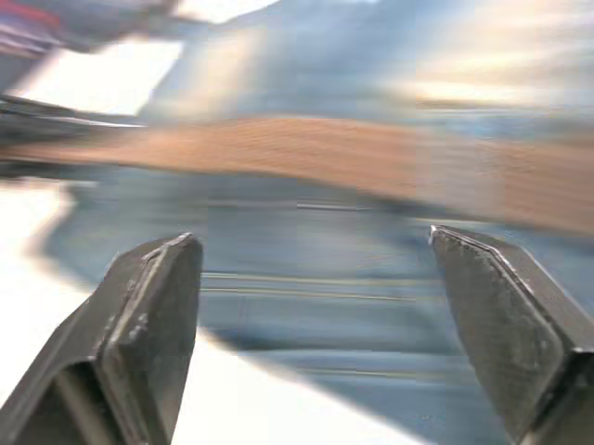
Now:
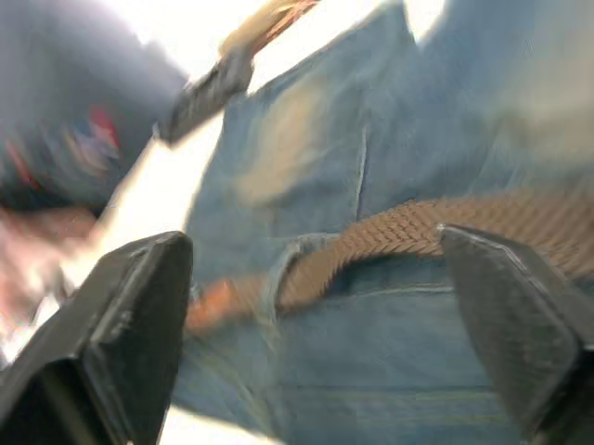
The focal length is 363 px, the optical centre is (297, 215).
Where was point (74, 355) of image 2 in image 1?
on the gripper
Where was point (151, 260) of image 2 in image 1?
on the gripper
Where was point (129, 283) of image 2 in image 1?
on the gripper
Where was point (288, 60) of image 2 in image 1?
out of view
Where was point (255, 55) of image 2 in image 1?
out of view
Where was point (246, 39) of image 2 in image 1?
out of view
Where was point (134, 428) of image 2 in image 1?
on the gripper
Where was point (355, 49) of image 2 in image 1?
out of view
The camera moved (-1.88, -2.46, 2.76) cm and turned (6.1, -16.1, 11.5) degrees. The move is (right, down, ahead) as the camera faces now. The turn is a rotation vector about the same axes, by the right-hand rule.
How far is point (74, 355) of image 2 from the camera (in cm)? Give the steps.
Match in image 1: it moves with the camera, so can't triangulate
Depth by eye ≈ 5.3 cm
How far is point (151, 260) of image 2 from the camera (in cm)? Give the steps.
Match in image 1: it moves with the camera, so can't triangulate
Depth by eye ≈ 7.3 cm
